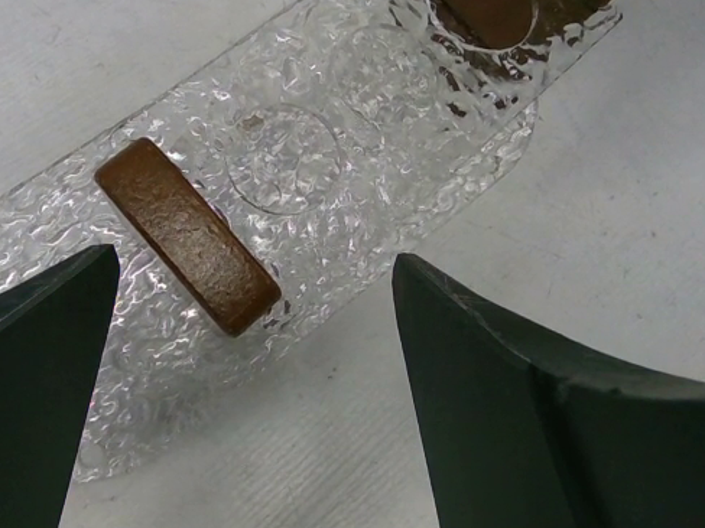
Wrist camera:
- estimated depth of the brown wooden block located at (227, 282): 0.148 m
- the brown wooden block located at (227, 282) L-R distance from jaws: 0.006 m to the left
